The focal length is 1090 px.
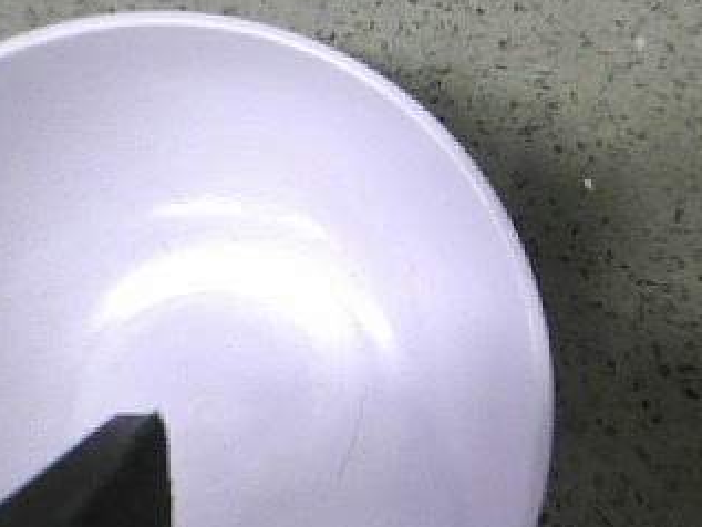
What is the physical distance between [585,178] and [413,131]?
68mm

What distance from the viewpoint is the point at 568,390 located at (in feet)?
0.770

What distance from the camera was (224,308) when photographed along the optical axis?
0.768 ft

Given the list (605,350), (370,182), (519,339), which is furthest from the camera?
(605,350)

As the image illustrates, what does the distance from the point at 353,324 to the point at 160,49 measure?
2.63 inches

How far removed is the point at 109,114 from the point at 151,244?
1.24 inches

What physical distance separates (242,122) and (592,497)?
106mm

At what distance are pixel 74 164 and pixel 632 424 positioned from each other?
0.126m

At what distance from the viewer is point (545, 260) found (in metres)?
0.242

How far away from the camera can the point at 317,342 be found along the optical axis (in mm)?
231

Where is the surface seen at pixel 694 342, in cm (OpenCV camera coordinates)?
(7.5, 1.7, 23.5)

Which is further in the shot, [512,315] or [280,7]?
[280,7]

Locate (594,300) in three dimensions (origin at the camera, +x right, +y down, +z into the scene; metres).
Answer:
(0.054, 0.008, 0.239)

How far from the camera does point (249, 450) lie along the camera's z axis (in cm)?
22.9

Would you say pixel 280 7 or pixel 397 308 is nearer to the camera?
pixel 397 308

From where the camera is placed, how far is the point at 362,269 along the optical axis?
8.89 inches

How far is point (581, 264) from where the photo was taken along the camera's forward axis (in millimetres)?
241

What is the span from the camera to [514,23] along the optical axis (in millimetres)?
256

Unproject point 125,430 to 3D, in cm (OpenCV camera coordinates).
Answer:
(-2.2, 1.7, 11.3)

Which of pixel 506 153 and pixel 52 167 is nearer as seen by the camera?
pixel 52 167

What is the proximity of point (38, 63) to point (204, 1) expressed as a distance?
0.068 metres

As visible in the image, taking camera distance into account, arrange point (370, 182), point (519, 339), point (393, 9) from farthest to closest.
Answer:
1. point (393, 9)
2. point (370, 182)
3. point (519, 339)

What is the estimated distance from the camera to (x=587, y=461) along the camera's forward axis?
0.231 m
